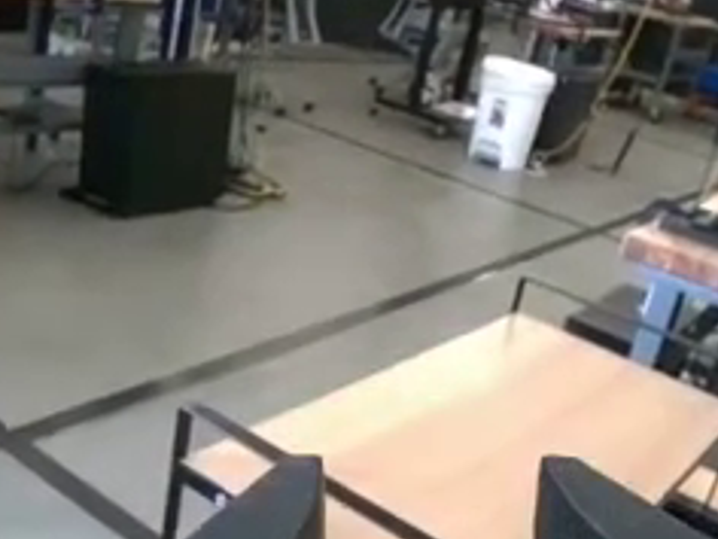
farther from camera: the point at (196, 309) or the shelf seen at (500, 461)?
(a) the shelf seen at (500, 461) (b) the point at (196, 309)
b

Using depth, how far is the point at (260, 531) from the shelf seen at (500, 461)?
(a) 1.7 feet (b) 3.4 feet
a

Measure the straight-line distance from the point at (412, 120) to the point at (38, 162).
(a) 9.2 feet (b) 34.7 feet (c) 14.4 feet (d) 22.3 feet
a

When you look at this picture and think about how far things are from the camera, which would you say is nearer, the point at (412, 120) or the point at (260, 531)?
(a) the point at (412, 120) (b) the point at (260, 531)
b

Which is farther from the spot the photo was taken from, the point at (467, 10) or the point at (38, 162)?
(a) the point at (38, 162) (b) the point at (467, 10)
b

